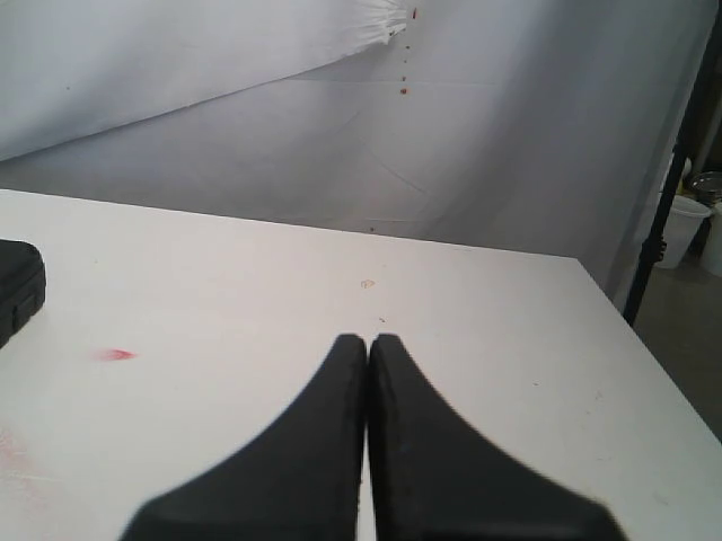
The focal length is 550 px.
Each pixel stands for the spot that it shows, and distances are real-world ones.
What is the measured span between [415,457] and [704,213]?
2836 mm

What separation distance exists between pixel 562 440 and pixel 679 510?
0.085m

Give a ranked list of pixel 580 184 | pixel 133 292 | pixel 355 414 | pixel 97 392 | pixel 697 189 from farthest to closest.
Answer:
pixel 697 189, pixel 580 184, pixel 133 292, pixel 97 392, pixel 355 414

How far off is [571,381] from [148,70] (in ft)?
2.553

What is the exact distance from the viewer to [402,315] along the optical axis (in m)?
0.557

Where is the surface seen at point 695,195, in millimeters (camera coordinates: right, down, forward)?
(1720, -272, 2876)

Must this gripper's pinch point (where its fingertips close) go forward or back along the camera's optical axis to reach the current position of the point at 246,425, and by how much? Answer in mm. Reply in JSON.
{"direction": "forward", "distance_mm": 277}

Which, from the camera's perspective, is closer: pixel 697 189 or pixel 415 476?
pixel 415 476

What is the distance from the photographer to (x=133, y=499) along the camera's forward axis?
33.2 cm

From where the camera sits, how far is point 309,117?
0.943 m

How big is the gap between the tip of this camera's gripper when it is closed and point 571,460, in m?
0.350

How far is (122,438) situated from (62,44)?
741 mm

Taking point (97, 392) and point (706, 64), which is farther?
point (706, 64)

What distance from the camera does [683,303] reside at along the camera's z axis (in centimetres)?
228.7

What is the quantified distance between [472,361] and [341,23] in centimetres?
60.3

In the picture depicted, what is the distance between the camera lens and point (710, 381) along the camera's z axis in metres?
1.801

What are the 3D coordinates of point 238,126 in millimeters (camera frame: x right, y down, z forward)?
(-206, -207, 948)

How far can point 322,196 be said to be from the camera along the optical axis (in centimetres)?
100.5

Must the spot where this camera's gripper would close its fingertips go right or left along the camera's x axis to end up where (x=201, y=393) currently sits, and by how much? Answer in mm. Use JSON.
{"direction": "left", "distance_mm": 120}

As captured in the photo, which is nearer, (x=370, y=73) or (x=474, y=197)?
(x=370, y=73)

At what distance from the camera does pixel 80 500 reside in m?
0.326

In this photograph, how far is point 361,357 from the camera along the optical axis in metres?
0.103

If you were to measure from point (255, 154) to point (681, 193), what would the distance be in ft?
8.428

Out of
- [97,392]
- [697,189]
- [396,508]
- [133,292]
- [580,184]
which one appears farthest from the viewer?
[697,189]

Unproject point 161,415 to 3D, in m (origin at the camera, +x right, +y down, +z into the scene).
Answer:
(-0.139, 0.118, 0.395)

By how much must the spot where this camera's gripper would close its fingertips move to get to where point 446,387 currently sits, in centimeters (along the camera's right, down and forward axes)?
(7.1, 8.2, 34.5)

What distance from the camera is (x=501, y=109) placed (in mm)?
941
